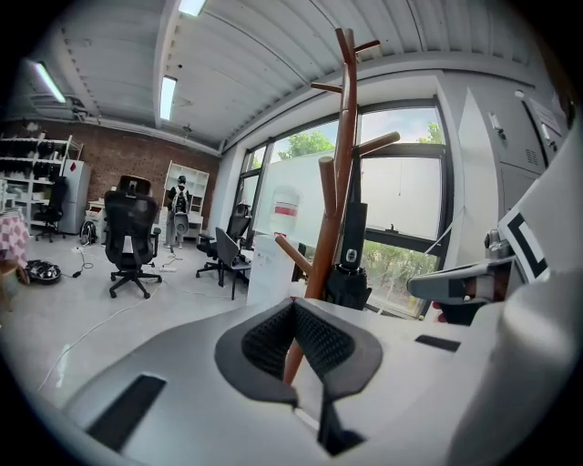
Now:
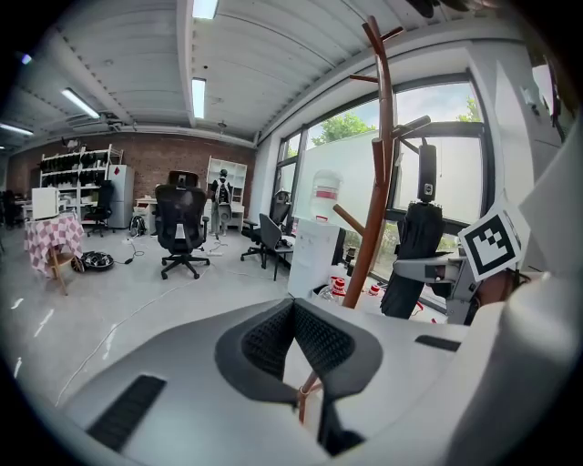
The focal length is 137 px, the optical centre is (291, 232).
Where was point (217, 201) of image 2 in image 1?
[173, 210]
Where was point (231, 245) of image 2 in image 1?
[187, 259]
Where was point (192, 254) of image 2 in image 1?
[143, 270]
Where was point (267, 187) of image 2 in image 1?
[228, 199]
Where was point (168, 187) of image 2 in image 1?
[117, 194]
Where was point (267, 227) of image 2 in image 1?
[223, 242]
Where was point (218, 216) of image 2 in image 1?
[173, 226]
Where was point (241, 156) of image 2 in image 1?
[204, 163]
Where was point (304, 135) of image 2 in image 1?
[270, 148]
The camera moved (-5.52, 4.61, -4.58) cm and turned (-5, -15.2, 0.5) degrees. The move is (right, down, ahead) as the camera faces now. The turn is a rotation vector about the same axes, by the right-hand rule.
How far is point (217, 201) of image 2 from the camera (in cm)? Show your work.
Match in image 1: (173, 210)
Lens distortion: too large to triangulate
Depth: about 279.9 cm
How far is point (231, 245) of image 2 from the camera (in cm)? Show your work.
Match in image 1: (187, 259)
Lens distortion: too large to triangulate
Depth: about 255.8 cm
